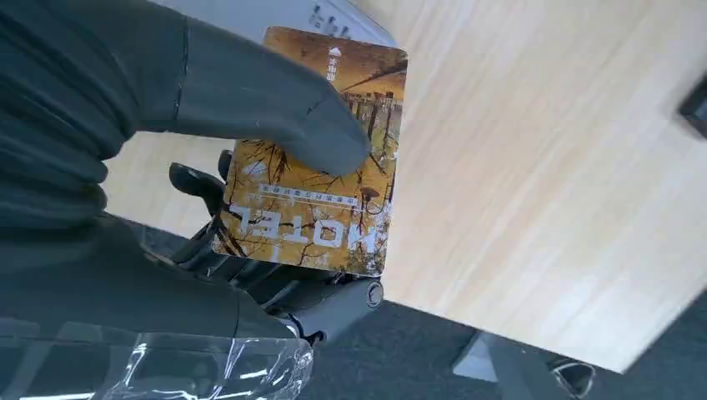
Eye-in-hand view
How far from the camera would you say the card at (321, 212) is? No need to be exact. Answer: Somewhere near 0.12 m.
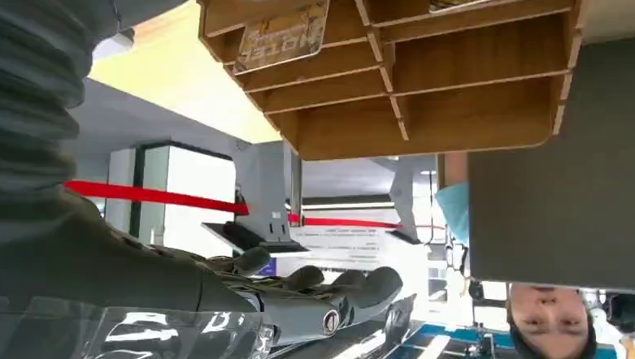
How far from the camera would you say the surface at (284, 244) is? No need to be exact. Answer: Somewhere near 1.65 m.
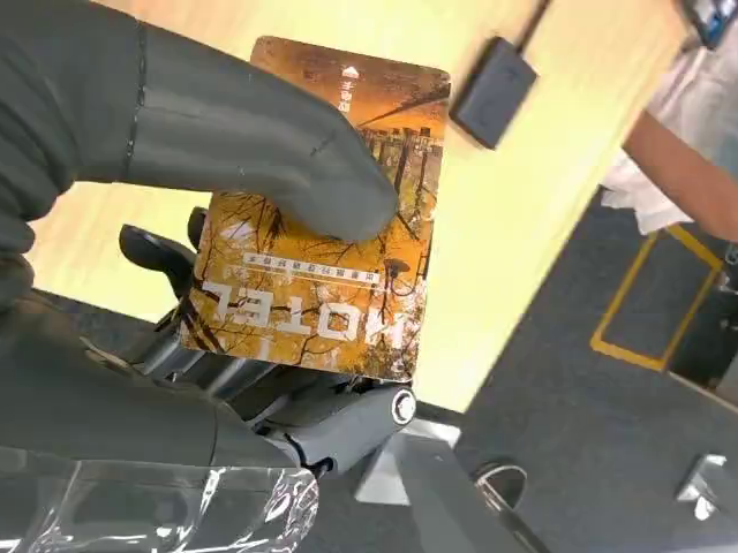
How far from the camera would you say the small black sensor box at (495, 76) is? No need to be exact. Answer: Somewhere near 0.39 m.
